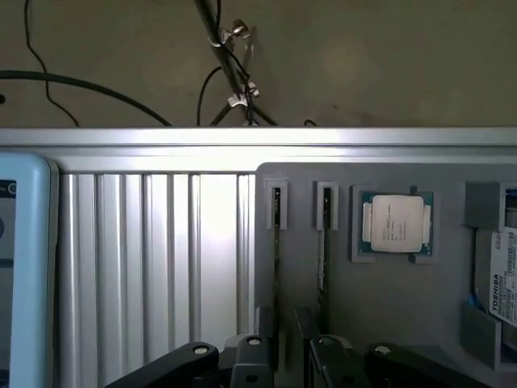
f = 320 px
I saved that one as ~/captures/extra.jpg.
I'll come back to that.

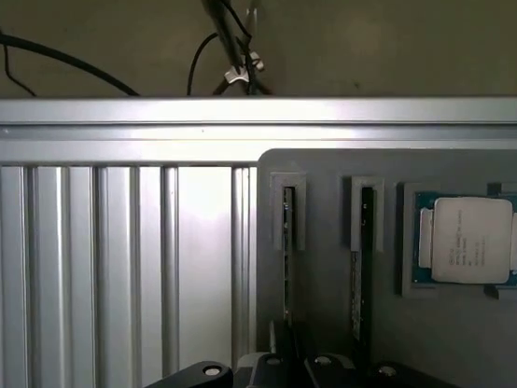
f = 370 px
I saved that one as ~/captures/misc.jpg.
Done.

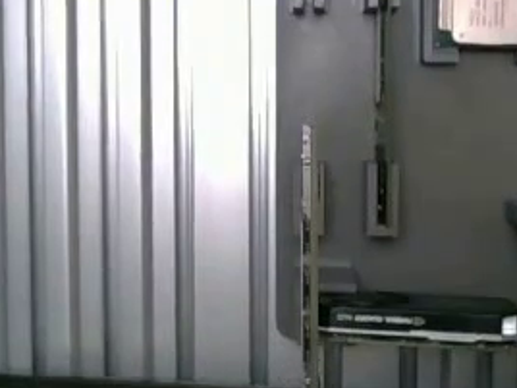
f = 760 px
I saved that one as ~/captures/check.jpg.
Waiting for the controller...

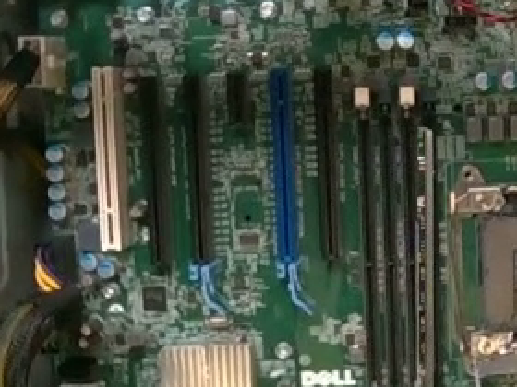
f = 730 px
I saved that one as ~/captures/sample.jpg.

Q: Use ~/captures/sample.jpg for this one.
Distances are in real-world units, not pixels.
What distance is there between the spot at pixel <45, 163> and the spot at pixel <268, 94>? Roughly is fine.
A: 112 mm
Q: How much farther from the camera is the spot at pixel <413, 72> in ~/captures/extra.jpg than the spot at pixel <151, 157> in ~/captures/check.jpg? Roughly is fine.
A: 693 mm
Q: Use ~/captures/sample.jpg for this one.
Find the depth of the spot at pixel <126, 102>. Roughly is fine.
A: 360 mm
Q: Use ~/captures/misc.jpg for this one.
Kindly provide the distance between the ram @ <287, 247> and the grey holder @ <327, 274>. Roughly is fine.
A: 32 mm
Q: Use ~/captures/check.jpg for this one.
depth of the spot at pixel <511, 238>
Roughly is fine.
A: 390 mm
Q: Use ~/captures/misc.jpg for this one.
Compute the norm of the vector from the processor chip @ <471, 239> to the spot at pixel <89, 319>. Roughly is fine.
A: 209 mm
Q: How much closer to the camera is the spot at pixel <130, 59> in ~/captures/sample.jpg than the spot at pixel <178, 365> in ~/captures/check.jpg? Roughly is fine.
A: 56 mm
